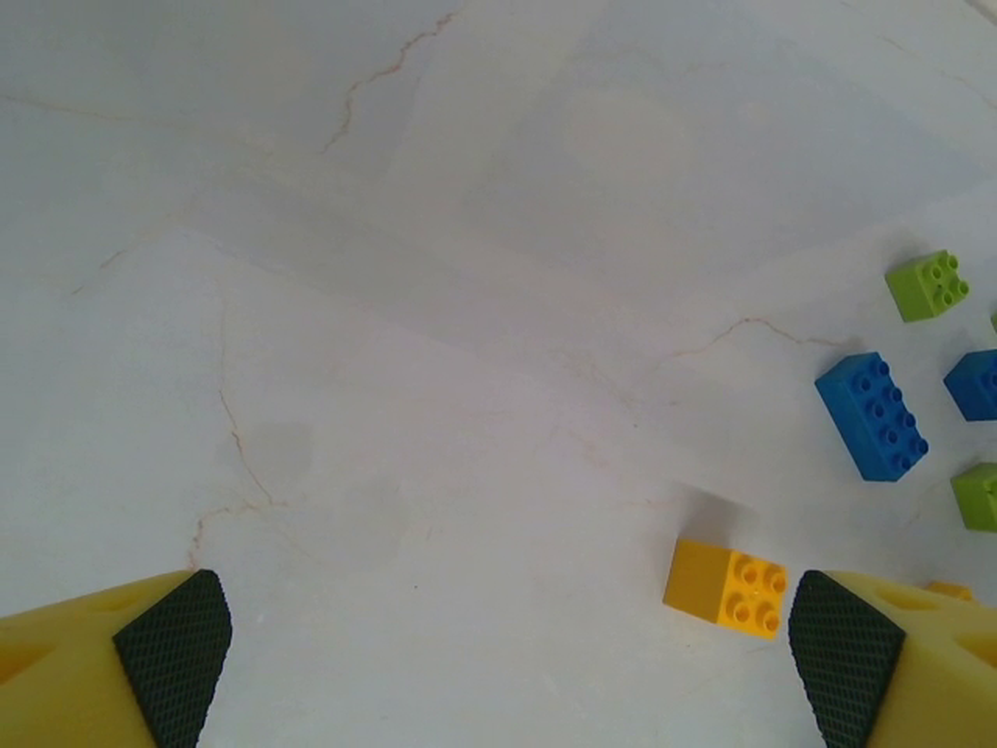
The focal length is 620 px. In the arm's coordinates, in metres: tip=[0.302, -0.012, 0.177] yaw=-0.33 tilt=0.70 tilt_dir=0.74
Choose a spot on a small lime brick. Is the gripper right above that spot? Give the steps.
Small lime brick: at (926, 284)
Spot straight below the gripper: (359, 520)
Gap right in the image: about 0.310 m
Gap up in the image: about 0.119 m
Image right, in the arm's axes = (cos(yaw), sin(yaw)) = (cos(-0.33), sin(-0.33)) = (0.946, -0.324)
Image up, in the arm's axes = (-sin(yaw), cos(yaw)) = (0.324, 0.946)
Move = gap right * image right + gap up * image up = 0.310 * (0.946, -0.324) + 0.119 * (0.324, 0.946) = (0.332, 0.012) m
Goal = tip + move = (0.302, -0.012) + (0.332, 0.012) = (0.634, 0.000) m
Distance to move = sqrt(0.332^2 + 0.012^2) = 0.332 m
Lined up (within 0.02 m)? 0.332 >= 0.02, so no
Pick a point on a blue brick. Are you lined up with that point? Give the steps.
Blue brick: at (863, 401)
Spot straight below the gripper: (359, 520)
Gap right in the image: about 0.254 m
Gap up in the image: about 0.051 m
Image right, in the arm's axes = (cos(yaw), sin(yaw)) = (cos(-0.33), sin(-0.33)) = (0.946, -0.324)
Image up, in the arm's axes = (-sin(yaw), cos(yaw)) = (0.324, 0.946)
Move = gap right * image right + gap up * image up = 0.254 * (0.946, -0.324) + 0.051 * (0.324, 0.946) = (0.257, -0.034) m
Goal = tip + move = (0.302, -0.012) + (0.257, -0.034) = (0.559, -0.046) m
Distance to move = sqrt(0.257^2 + (-0.034)^2) = 0.259 m
Lined up (within 0.02 m)? 0.259 >= 0.02, so no
